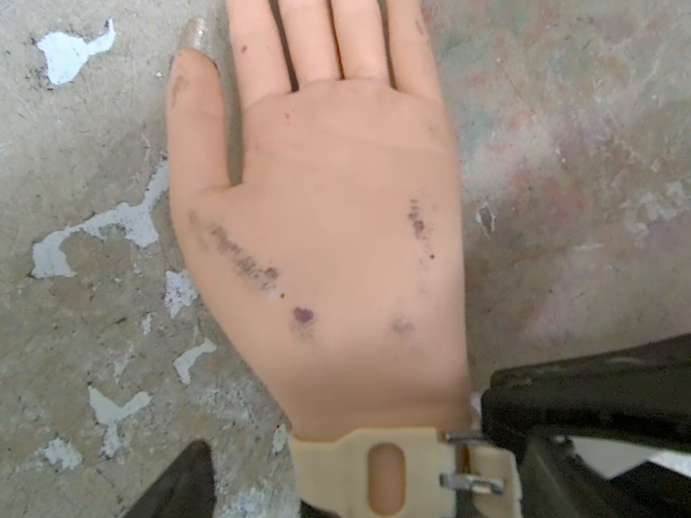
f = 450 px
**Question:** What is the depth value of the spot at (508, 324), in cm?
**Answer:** Approximately 15.7 centimeters.

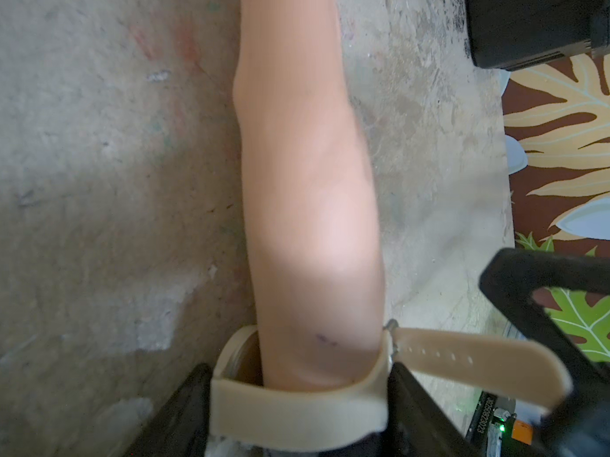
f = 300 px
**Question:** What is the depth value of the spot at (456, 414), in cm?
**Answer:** Approximately 27.7 centimeters.

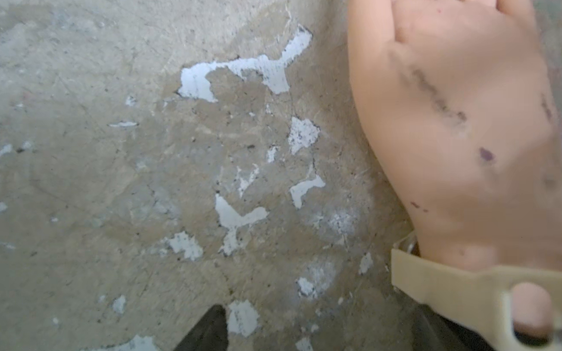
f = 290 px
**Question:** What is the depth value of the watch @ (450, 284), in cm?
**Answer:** Approximately 8.0 centimeters.

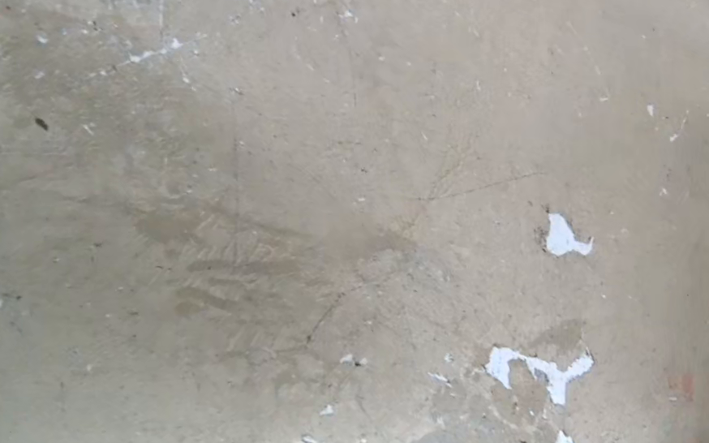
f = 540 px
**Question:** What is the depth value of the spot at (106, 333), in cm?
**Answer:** Approximately 19.5 centimeters.

